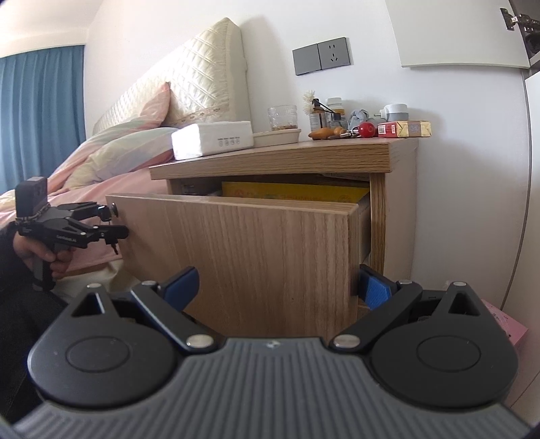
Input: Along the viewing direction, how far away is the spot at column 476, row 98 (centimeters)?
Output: 40.3 cm
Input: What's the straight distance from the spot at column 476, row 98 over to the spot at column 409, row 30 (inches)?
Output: 9.1 in
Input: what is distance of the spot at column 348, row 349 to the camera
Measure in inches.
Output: 2.1 in
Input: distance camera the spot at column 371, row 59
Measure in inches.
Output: 21.1 in
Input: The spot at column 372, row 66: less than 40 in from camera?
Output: yes
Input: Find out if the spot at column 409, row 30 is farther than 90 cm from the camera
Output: no
